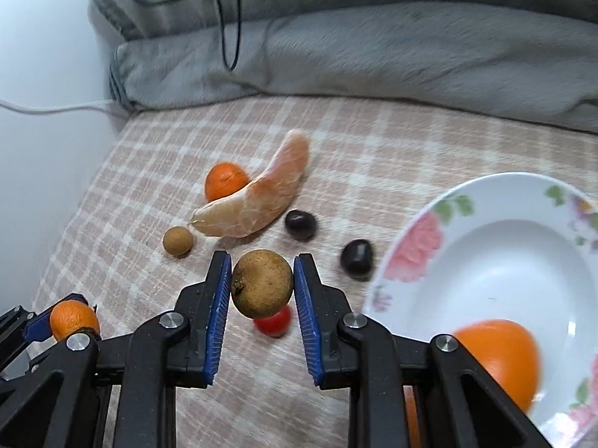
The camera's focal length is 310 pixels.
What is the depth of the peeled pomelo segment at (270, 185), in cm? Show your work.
Physical size: about 9.9 cm
Edges: (210, 236), (310, 152)
Size in pixels = sqrt((310 - 210)^2 + (236 - 152)^2) = 131 px
Distance = focal length * physical size / size in pixels = 310 * 9.9 / 131 = 23.4 cm
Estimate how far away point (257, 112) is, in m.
0.316
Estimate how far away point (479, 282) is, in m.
0.142
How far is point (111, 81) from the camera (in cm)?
39.9
